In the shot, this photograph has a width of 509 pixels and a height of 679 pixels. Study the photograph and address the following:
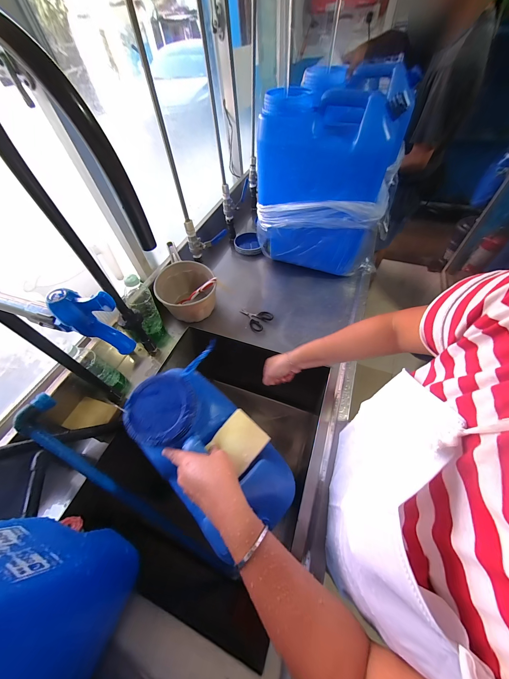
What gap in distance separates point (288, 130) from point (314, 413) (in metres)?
0.843

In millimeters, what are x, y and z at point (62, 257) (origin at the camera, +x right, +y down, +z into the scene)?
(-390, -167, 476)

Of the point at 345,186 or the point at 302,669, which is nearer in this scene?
the point at 302,669

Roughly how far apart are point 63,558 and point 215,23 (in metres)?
1.371

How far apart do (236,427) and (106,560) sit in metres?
0.247

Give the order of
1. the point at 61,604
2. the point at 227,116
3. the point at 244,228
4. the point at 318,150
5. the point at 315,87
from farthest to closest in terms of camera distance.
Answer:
the point at 244,228 > the point at 227,116 > the point at 315,87 > the point at 318,150 > the point at 61,604

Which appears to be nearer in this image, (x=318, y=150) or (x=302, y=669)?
(x=302, y=669)

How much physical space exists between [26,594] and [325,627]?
0.295 metres

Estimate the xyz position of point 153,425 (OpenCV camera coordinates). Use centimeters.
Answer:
(-17.0, 14.4, 39.2)

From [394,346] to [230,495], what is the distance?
1.187 ft

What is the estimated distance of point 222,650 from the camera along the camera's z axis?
35.0 cm

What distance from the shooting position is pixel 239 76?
88.4 centimetres

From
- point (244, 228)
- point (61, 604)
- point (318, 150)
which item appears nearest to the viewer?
point (61, 604)

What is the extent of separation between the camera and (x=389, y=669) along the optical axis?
0.690 feet

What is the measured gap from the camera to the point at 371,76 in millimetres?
661

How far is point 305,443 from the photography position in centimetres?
86.6

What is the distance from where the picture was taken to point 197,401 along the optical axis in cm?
40.8

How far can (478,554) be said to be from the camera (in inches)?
5.95

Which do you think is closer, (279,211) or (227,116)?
(279,211)

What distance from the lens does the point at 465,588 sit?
15.3 cm

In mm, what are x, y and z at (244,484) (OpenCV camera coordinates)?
(-15, 218, 352)

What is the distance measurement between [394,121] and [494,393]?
2.024ft

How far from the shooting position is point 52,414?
1.738 feet
